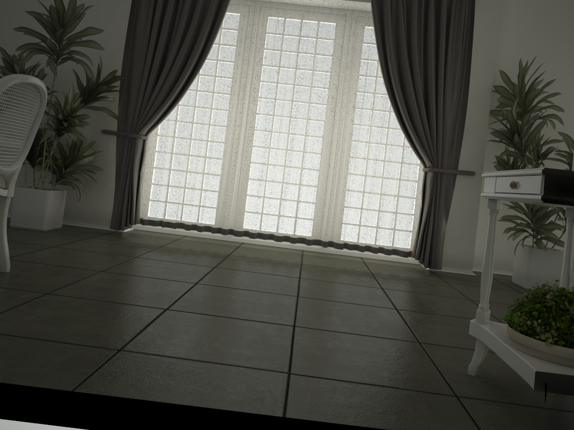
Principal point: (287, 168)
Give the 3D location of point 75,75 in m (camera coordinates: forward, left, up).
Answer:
(4.59, 1.96, 0.86)

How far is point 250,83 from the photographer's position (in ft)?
15.9

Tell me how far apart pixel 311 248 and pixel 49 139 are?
2797 mm

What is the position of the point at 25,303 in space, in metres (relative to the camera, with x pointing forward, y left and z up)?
(2.20, 1.16, -0.60)

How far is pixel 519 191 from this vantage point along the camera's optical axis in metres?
1.64

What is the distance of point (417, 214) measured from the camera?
472 cm

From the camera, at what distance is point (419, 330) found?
8.22ft

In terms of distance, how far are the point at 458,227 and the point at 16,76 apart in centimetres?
387

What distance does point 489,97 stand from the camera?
474 centimetres

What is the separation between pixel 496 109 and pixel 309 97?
1.93 meters

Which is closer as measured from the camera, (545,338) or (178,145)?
(545,338)

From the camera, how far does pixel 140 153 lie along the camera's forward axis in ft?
15.1

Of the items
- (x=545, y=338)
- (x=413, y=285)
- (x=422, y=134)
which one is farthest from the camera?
(x=422, y=134)

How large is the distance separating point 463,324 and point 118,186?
3307 millimetres

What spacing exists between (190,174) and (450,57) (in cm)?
268

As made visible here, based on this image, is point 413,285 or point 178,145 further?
point 178,145

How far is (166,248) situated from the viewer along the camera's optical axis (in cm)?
415

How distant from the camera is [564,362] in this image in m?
1.51

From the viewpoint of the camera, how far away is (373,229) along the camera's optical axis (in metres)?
4.73

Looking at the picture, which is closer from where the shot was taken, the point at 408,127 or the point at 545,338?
the point at 545,338

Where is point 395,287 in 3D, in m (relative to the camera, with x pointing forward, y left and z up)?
(3.59, -0.79, -0.87)

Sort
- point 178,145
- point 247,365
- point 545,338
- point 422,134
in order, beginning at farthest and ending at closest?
point 178,145 → point 422,134 → point 247,365 → point 545,338

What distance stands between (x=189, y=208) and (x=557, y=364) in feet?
12.1
